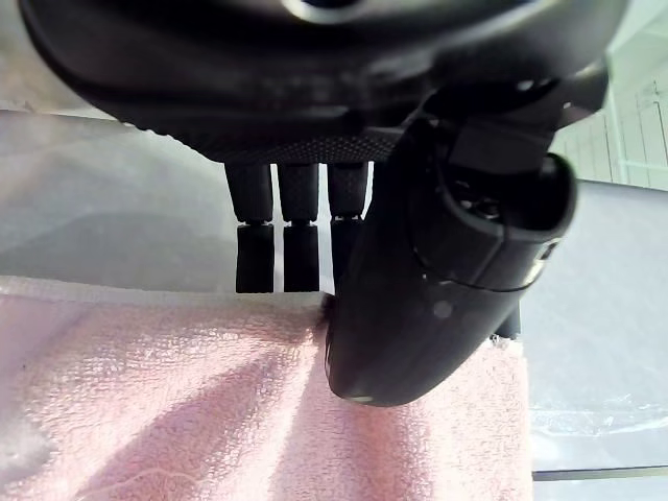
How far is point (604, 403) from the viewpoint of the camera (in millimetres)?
251

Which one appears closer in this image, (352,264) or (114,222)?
(352,264)

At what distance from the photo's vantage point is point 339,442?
109mm

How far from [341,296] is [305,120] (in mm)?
42

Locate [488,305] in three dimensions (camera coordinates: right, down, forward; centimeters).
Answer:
(2.6, 0.8, 6.1)

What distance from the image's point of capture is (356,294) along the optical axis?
0.073 meters

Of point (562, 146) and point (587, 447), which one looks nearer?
point (587, 447)

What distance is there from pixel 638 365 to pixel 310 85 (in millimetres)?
343

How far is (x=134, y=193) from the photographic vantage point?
0.755 feet

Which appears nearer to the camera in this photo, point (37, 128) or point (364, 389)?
point (364, 389)

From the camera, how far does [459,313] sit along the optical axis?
6.2cm

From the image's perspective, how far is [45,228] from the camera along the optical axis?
216mm

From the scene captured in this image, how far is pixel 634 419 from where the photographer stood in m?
0.251

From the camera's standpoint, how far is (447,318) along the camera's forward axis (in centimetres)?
6.4

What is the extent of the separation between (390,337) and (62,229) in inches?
10.09

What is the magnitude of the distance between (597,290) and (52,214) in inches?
16.67

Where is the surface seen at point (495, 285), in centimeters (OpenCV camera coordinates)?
(2.6, 0.4, 5.7)
